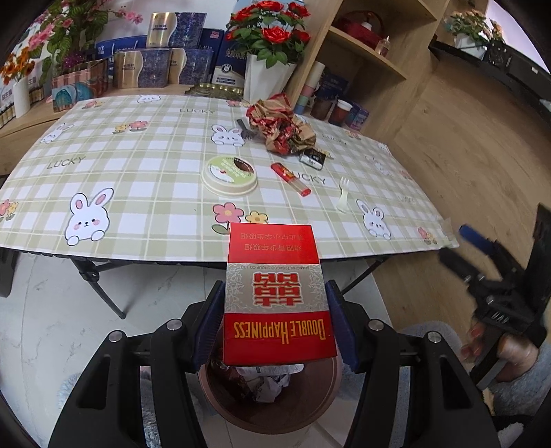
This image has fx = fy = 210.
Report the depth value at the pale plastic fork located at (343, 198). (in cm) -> Depth: 39.4 centimetres.
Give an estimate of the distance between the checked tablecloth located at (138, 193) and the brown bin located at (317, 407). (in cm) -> It's about 46.1 centimetres.
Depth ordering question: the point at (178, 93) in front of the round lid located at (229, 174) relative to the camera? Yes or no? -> no
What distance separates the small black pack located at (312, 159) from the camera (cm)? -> 41.7 centimetres, roughly.
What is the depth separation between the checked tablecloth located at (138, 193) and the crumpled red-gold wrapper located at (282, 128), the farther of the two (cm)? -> Depth difference is 13.7 centimetres.
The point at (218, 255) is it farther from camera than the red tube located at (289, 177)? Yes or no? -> no
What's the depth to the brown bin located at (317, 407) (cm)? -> About 27.9 centimetres from the camera.
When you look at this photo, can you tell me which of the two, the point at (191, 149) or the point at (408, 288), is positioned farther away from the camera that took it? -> The point at (408, 288) is more distant.
